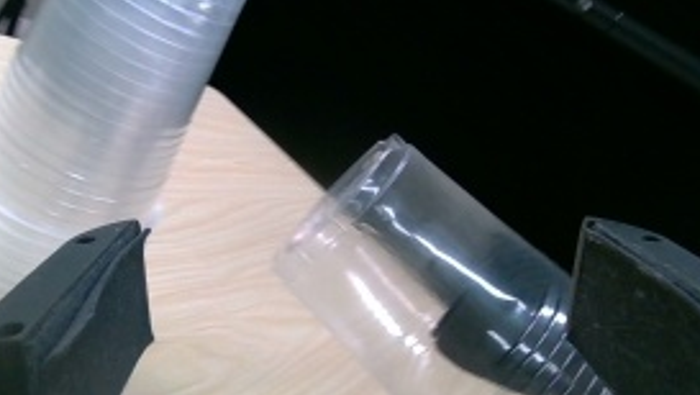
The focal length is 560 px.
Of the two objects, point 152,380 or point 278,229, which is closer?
point 152,380

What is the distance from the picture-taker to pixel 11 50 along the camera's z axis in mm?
449

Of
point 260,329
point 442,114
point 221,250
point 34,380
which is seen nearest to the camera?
point 34,380

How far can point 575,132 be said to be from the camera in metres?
1.143

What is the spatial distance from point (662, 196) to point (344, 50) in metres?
0.726

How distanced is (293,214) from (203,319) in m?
0.209

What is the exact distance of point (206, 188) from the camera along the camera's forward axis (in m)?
0.461

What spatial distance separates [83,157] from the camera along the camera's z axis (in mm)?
165

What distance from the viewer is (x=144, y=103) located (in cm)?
16.6

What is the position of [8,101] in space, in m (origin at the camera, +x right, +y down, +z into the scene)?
(-0.102, -0.029, 0.159)

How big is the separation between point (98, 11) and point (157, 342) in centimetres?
18.8

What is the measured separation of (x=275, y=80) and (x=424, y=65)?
1.251ft

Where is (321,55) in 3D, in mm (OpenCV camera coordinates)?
(-70, -340, 1342)

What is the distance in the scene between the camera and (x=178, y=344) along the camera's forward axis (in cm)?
29.2

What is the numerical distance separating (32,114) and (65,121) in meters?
0.010

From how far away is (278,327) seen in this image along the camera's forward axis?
1.188ft

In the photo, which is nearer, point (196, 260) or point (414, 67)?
point (196, 260)

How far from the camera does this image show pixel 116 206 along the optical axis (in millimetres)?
180

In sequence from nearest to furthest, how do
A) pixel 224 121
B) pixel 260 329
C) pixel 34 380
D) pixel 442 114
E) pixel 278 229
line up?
pixel 34 380
pixel 260 329
pixel 278 229
pixel 224 121
pixel 442 114

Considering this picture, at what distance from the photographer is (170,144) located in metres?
0.185

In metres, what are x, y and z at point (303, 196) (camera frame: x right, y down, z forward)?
(-0.049, -0.001, 0.578)

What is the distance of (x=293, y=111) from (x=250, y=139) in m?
0.775

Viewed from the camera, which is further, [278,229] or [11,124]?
[278,229]
